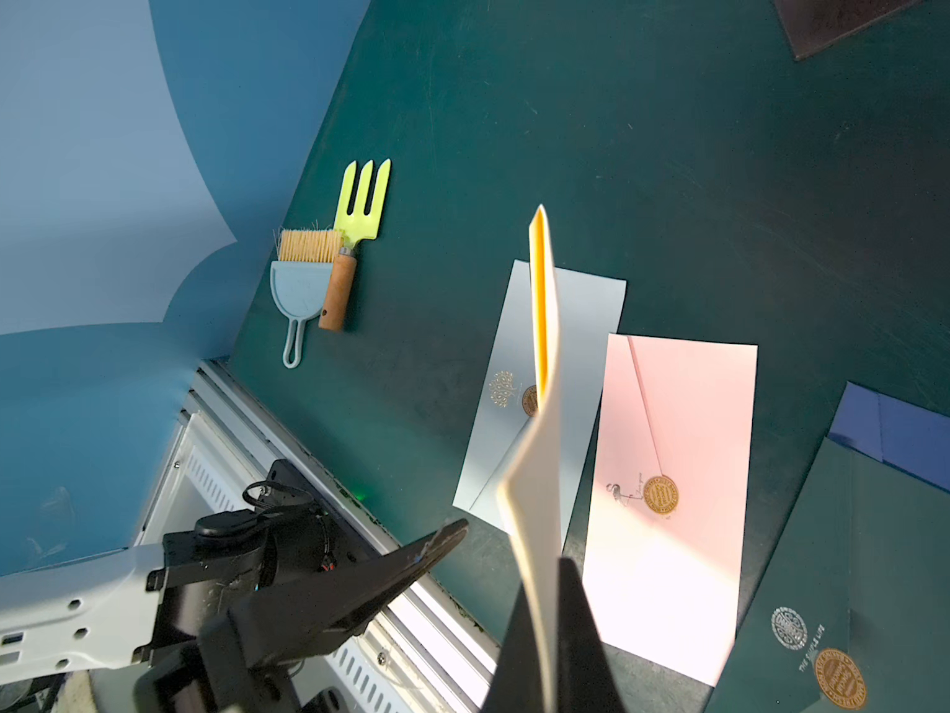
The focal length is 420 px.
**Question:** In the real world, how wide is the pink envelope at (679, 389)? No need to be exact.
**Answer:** 0.11 meters

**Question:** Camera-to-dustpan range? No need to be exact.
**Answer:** 0.51 meters

